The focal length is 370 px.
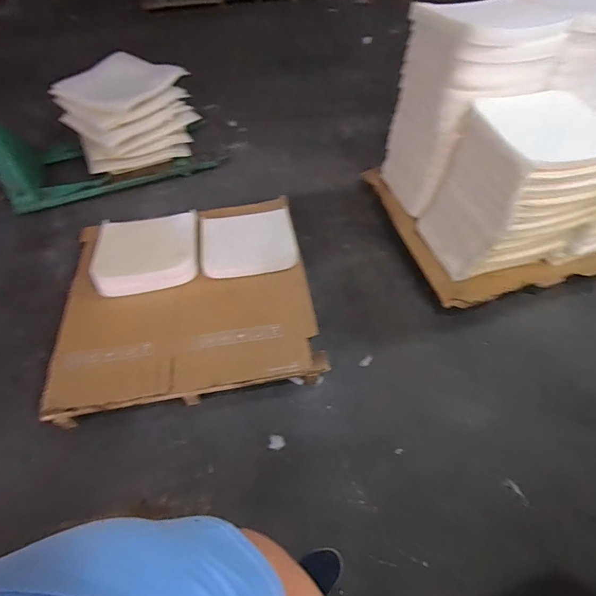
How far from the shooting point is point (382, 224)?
2074mm

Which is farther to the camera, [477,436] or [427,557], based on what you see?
[477,436]

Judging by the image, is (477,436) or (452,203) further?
(452,203)

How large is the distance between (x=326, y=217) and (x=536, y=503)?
159.6 cm

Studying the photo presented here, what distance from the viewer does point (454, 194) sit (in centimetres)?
172.2

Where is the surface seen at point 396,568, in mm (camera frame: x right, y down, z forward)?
(301, 836, 1192)

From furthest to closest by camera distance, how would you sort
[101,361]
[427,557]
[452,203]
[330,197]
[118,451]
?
[330,197] > [452,203] > [101,361] > [118,451] > [427,557]

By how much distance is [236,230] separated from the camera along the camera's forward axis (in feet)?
6.149

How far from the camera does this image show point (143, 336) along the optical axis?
1611 millimetres

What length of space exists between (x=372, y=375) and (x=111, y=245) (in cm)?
137.3

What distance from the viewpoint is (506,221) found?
55.05 inches

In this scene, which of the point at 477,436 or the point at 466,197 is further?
the point at 466,197

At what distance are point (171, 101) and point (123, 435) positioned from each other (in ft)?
6.510

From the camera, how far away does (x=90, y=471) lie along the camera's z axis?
1.335m

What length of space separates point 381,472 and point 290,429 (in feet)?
1.191

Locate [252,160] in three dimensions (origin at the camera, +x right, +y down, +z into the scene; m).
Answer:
(-0.302, -0.904, 2.422)

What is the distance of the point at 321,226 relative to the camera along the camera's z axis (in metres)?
2.190

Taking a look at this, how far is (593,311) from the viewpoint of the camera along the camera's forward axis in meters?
1.752

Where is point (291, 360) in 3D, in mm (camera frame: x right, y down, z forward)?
(-30, 252, 1523)

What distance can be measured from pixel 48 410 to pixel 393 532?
4.293ft

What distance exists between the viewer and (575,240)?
5.587 feet

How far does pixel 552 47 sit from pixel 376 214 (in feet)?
3.229

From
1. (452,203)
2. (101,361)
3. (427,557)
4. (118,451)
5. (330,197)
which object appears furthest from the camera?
(330,197)
